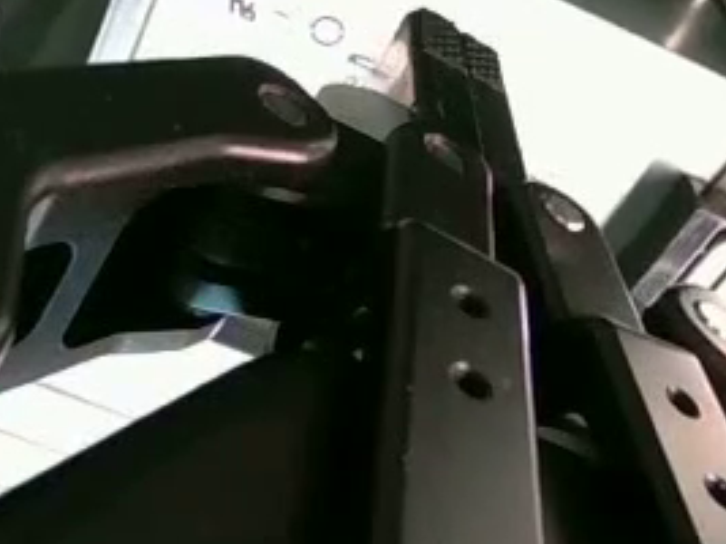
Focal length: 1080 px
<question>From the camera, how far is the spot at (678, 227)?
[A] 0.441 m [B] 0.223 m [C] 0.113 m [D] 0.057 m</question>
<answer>[B] 0.223 m</answer>
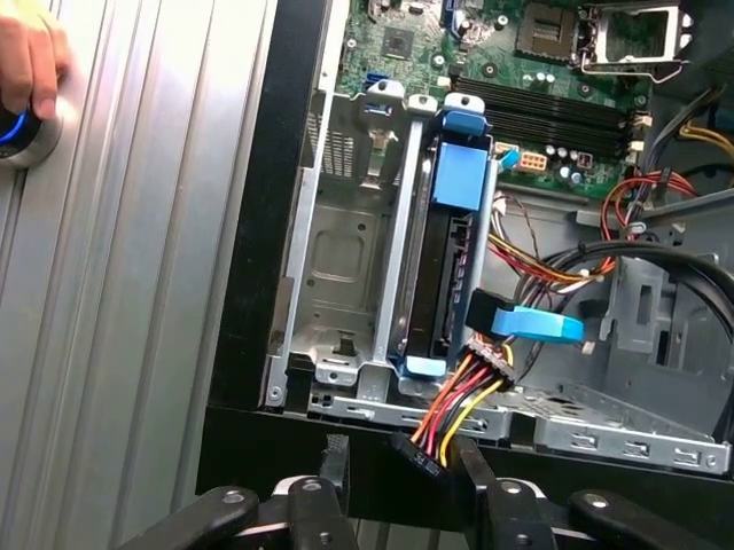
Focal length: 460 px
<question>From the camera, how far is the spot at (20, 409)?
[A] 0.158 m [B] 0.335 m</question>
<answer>[B] 0.335 m</answer>
